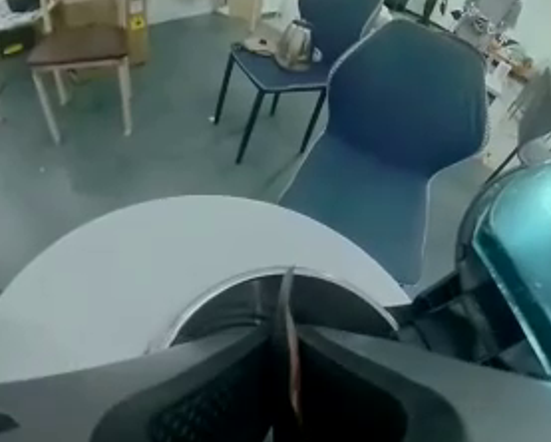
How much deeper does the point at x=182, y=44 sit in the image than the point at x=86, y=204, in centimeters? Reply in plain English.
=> From the viewpoint, the point at x=182, y=44 is farther than the point at x=86, y=204 by approximately 93.2 centimeters.
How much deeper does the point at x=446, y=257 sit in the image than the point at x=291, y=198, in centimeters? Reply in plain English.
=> From the viewpoint, the point at x=446, y=257 is farther than the point at x=291, y=198 by approximately 63.0 centimeters.
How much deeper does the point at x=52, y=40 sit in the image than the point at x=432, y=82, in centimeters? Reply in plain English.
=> From the viewpoint, the point at x=52, y=40 is farther than the point at x=432, y=82 by approximately 27.0 centimeters.
